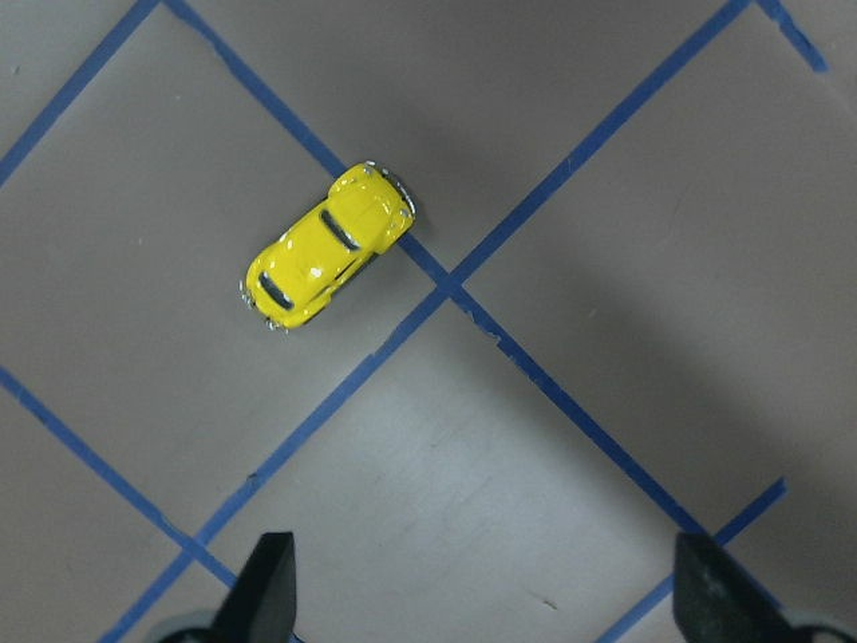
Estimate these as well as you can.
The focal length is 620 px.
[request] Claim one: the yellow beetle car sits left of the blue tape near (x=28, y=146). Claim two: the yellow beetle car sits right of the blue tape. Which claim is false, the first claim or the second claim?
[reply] the first claim
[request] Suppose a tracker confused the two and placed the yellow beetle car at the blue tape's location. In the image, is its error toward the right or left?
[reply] left
